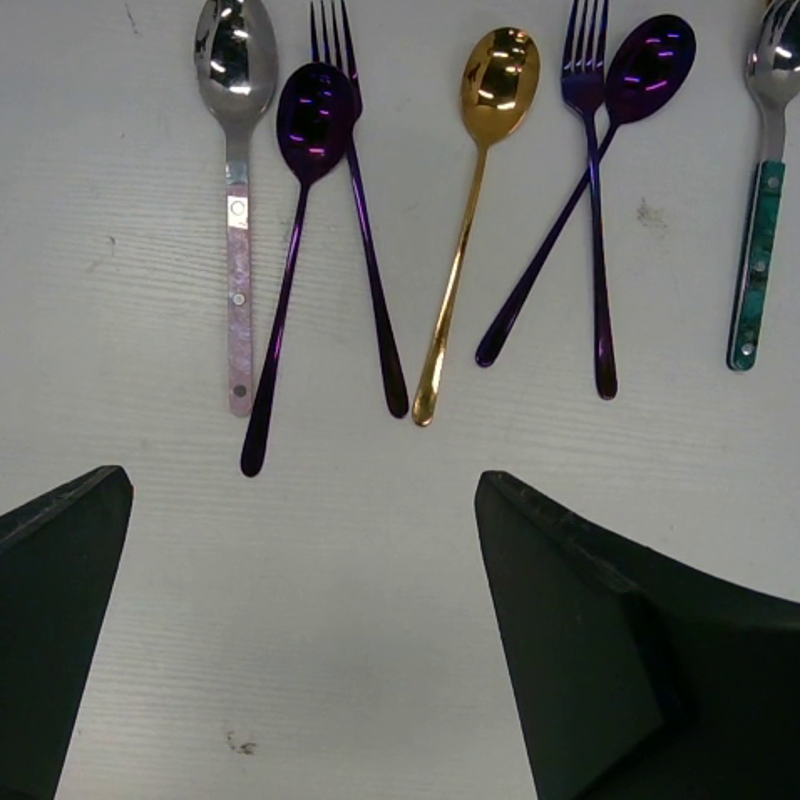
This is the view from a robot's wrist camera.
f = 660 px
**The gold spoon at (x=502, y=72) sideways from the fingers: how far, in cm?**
9 cm right.

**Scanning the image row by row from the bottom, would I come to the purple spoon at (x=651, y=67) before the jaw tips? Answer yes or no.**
No.

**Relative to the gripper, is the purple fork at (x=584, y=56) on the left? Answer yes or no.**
No.

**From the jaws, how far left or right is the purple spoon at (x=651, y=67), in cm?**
17 cm right.

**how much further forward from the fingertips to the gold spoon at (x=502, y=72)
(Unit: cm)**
~26 cm.

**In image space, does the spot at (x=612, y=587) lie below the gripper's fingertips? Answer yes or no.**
Yes.

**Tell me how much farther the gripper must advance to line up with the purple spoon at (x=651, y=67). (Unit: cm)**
~27 cm.

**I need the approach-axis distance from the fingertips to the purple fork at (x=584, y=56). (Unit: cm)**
~28 cm.

